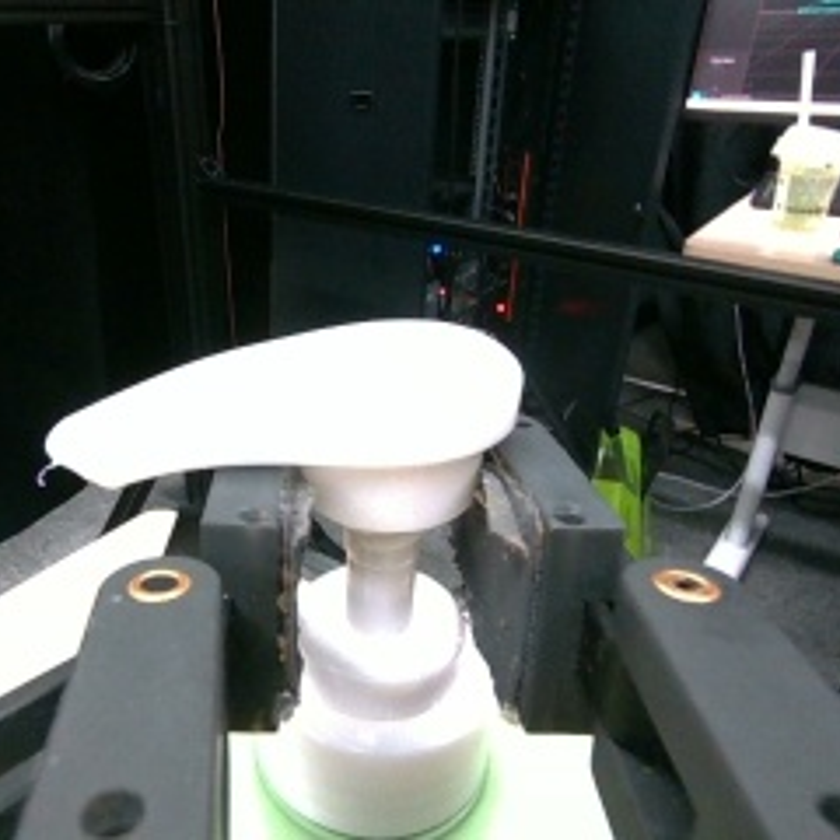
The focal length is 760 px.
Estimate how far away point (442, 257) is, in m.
1.85
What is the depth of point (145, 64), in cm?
125.9
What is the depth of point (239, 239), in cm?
158.3
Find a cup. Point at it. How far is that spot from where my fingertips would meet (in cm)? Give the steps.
Where the fingertips would meet: pixel (374, 464), depth ≈ 11.2 cm
Cup: pixel (817, 148), depth ≈ 102.2 cm
Forward = object depth - fingertip depth = 102.2 - 11.2 = 91.0 cm
Right of the fingertips ≈ 67.3 cm
Down from the fingertips ≈ -37.3 cm
Total distance = √(forward² + right² + down²) = √(91.0² + 67.3² + (-37.3)²) = 119.2 cm
